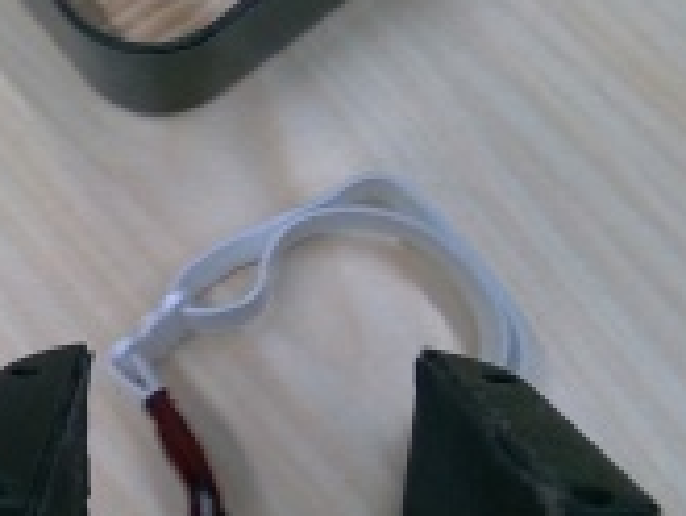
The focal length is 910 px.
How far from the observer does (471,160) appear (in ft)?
0.632

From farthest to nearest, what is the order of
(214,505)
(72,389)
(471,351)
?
(471,351)
(214,505)
(72,389)

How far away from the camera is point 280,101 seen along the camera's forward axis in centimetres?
18.9

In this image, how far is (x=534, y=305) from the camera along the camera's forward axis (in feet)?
0.615

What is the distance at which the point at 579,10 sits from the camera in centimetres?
20.4

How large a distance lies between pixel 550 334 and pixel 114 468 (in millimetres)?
89

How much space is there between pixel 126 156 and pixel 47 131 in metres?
0.017

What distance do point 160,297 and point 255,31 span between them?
0.053 metres

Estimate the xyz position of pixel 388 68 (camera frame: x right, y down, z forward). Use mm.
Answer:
(8, -38, 195)

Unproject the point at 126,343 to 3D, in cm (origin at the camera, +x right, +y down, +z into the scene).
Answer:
(-4.1, 1.6, 16.7)

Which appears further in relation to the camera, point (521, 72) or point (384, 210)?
point (521, 72)

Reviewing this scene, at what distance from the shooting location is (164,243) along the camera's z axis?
0.178 meters

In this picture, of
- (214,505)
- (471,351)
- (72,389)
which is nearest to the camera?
(72,389)

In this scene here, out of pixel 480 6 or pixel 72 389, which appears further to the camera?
pixel 480 6

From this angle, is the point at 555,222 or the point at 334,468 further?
the point at 555,222

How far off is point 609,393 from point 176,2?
0.374ft

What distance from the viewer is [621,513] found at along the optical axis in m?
0.073

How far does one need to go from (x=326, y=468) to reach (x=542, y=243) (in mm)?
62

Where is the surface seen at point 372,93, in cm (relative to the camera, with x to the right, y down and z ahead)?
(0.5, -3.3, 19.3)

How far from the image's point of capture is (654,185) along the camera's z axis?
19.7 centimetres

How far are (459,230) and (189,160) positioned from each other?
55mm

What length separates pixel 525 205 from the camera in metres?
0.192

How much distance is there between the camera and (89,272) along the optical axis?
173mm
